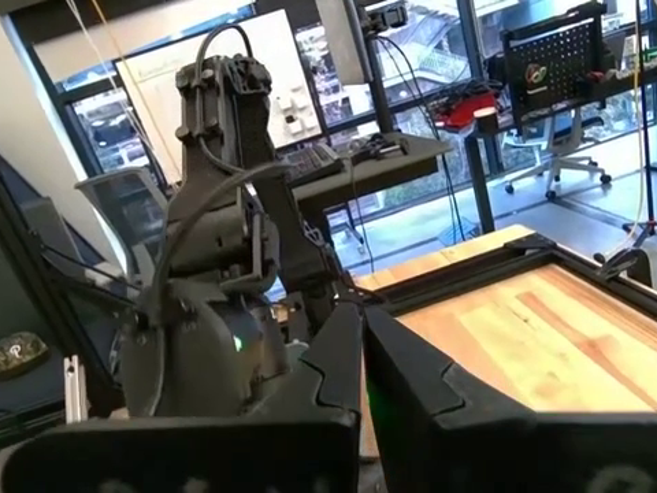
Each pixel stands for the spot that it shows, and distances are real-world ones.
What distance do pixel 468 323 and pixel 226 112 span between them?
42.3 centimetres

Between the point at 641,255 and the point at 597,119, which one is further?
the point at 597,119

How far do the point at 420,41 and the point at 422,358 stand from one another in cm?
384.8

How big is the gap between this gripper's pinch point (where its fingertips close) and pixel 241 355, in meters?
0.14

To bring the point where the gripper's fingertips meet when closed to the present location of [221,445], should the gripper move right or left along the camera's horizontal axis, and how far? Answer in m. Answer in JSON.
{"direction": "left", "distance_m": 0.019}

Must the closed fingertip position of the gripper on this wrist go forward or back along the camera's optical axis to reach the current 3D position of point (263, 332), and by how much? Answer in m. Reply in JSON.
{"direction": "forward", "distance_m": 0.183}

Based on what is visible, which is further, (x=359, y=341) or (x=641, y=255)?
(x=641, y=255)

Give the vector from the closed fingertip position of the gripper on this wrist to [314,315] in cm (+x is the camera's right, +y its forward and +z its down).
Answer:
(-3.3, 57.3, 8.8)

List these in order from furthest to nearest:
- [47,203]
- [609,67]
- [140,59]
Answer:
[140,59] → [609,67] → [47,203]

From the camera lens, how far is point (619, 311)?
1.772 feet

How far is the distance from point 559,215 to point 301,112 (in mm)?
1906

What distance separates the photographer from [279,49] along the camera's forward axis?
310.1 cm

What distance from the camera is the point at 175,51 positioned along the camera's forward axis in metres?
3.03

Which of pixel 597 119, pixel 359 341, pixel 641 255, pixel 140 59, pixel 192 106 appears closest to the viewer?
pixel 359 341

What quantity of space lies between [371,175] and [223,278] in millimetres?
799

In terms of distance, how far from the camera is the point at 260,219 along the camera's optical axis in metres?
0.32

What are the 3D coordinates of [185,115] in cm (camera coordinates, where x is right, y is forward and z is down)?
(-12.8, 39.4, -11.7)

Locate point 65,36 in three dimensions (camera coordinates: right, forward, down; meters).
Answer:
(-1.879, 3.115, -1.496)

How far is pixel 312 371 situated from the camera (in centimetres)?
7.0

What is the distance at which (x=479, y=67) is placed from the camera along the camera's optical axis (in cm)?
356.5

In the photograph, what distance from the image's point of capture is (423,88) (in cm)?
357.4

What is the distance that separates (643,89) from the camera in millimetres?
2273

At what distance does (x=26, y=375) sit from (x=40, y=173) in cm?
198.2

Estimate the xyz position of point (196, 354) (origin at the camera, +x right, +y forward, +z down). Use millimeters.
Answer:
(-67, 222, 54)

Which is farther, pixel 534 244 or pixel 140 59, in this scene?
pixel 140 59

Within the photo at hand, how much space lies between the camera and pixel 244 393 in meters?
0.23

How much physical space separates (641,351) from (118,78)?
347.2 cm
